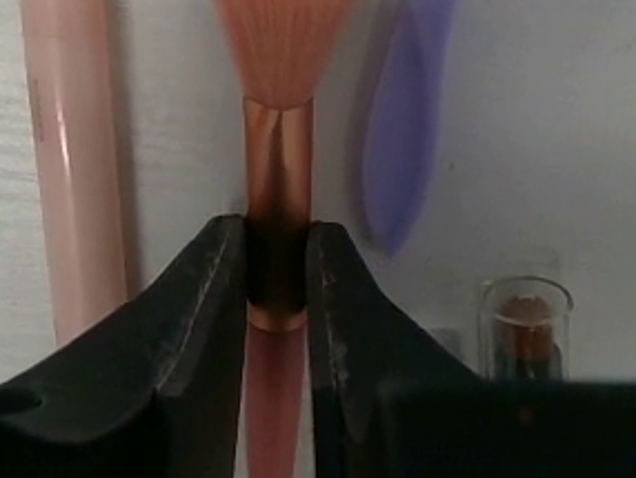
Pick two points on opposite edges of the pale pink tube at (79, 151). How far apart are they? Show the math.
Physical size ~ 1.3 cm
Edge pixels: (36, 154), (116, 149)
Size in pixels = sqrt((116 - 36)**2 + (154 - 149)**2) = 80 px
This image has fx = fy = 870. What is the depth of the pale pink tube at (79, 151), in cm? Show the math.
Depth = focal length * physical size / size in pixels = 870 * 1.3 / 80 = 14.1 cm
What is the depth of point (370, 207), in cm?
15.1
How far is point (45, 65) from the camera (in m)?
0.133
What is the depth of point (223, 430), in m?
0.112
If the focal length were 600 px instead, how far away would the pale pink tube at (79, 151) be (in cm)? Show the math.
Depth = focal length * physical size / size in pixels = 600 * 1.3 / 80 = 9.8 cm
